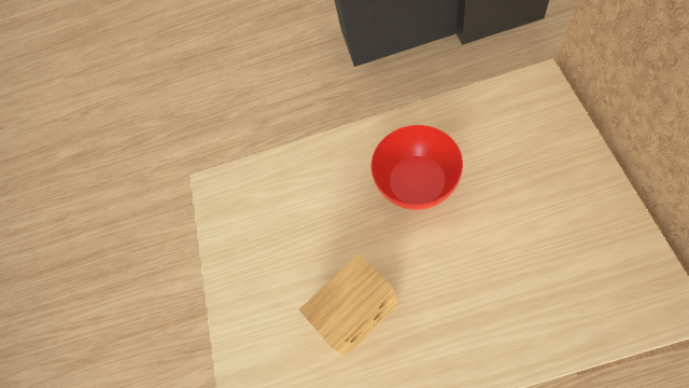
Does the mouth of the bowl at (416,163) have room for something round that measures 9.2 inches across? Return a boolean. False
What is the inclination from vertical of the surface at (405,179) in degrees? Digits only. 90
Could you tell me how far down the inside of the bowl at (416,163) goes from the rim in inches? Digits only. 2.4
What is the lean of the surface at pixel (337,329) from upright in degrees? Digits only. 90
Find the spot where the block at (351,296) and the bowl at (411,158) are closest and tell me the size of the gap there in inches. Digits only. 4.4
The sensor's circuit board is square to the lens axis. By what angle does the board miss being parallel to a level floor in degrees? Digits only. 27
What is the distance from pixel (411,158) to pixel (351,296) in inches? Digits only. 12.0
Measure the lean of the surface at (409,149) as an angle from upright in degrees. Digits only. 37
